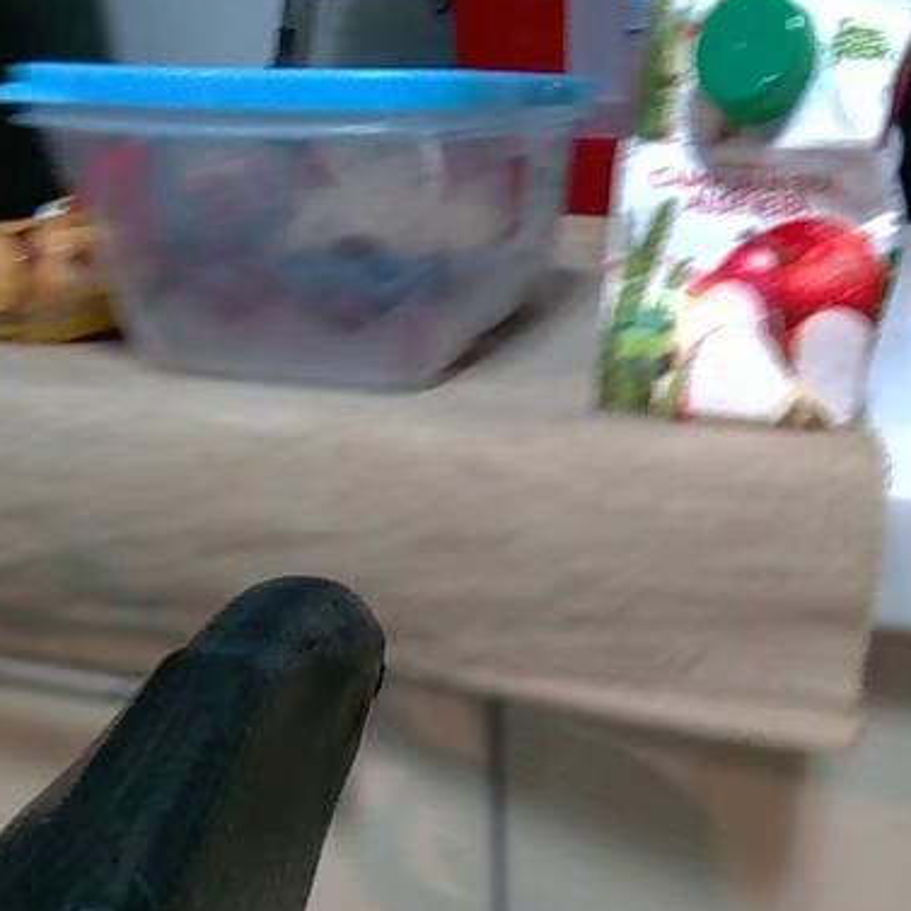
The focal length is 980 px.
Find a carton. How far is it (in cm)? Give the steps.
Position in the image: (752, 204)
Edge pixels: (616, 175), (904, 207)
Size in the image = sqrt((904 - 616)^2 + (207 - 175)^2) = 290 px
Actual size ≈ 7.3 cm
Distance from the camera = focal length * actual size / size in the image = 980 * 7.3 / 290 = 24.7 cm
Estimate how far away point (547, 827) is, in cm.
33.2
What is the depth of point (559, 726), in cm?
31.1
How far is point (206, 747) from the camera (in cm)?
6.6
